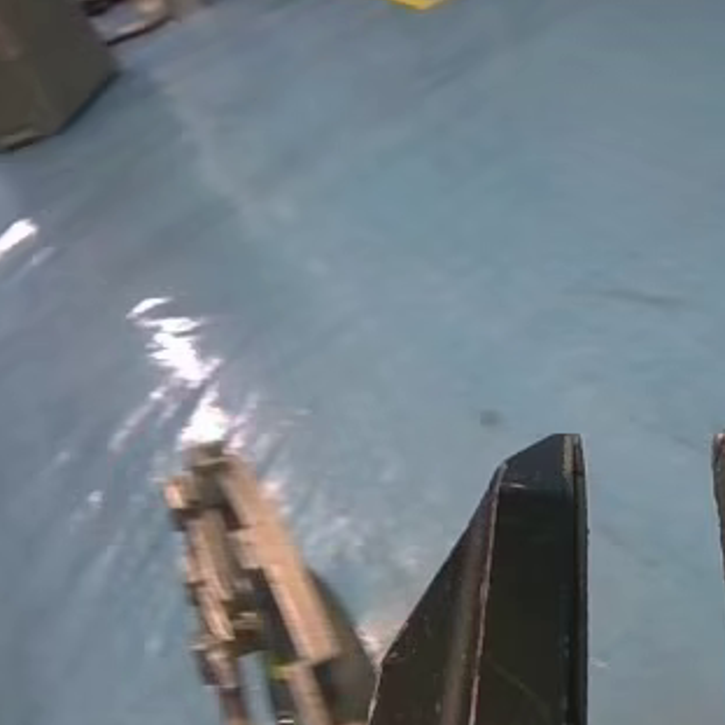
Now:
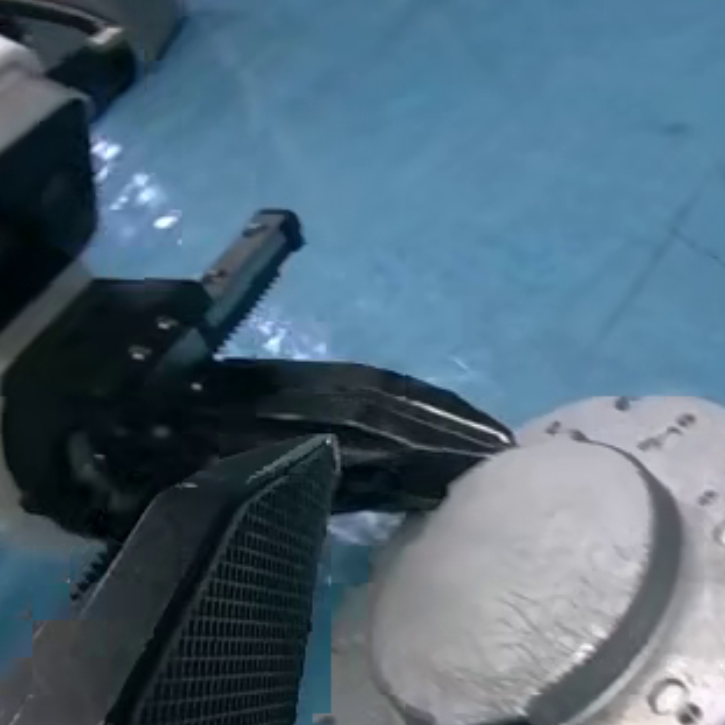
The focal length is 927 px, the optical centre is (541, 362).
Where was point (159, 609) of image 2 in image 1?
on the gripper
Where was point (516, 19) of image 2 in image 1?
[412, 194]
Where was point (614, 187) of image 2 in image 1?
[435, 485]
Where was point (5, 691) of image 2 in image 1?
on the gripper
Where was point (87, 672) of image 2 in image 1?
on the gripper
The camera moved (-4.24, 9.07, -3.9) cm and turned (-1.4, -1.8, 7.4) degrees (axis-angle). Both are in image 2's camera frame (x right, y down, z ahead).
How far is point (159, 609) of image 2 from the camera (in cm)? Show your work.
In image 1: it moves with the camera, so can't triangulate
Depth by eye ≈ 6.7 cm
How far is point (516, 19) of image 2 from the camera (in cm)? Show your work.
In image 1: (412, 194)
Lens distortion: small
With the camera's turn undone = (412, 194) rotated by (1.4, 1.8, -7.4) degrees = (419, 188)
Parallax in y = 188 - 19 = 169 px
Pixels from centre = 188 - 362 = -174 px
Depth = (focal length × move down - pixels from centre × move ahead) / parallax = (927 × 9.07 - (-174) × (-3.9)) / 169 = (8407.89 - 678.6) / 169 = 7729.29 / 169 = 45.7 cm
